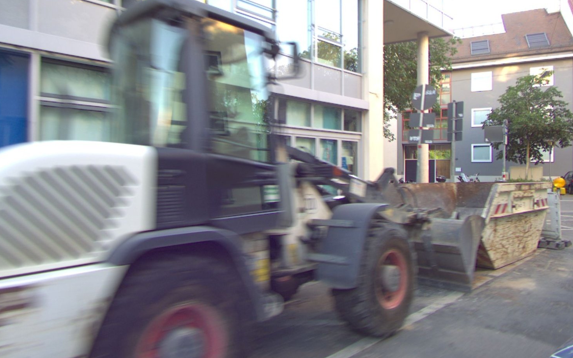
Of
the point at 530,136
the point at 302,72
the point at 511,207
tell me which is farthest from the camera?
the point at 530,136

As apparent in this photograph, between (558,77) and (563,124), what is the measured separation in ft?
27.6

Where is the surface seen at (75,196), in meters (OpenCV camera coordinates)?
(-1.08, 0.09, 1.89)

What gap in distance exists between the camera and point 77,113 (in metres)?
2.47

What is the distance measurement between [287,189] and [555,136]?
29024 millimetres

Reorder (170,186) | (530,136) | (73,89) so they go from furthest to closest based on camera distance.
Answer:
(530,136)
(73,89)
(170,186)

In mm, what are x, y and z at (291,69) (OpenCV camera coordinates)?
(30, -805, 2950)

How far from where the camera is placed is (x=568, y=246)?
784 centimetres

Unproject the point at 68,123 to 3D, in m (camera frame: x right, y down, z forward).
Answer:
(-1.48, -0.36, 2.48)

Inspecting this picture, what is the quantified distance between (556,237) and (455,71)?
96.9 ft

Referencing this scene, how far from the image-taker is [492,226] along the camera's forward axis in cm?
597

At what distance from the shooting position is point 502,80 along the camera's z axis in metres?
33.2

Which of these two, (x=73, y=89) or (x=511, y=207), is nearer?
(x=73, y=89)

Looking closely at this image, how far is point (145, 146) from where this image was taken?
2.47 metres

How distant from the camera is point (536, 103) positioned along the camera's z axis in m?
27.8

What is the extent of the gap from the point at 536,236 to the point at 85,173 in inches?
306

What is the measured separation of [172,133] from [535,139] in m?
32.7

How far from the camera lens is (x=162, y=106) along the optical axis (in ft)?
8.13

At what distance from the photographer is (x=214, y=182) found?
2518 millimetres

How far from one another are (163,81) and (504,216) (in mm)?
5694

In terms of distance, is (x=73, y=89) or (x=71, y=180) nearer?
(x=71, y=180)

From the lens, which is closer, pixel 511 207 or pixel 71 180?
pixel 71 180

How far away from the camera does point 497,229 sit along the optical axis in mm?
6071
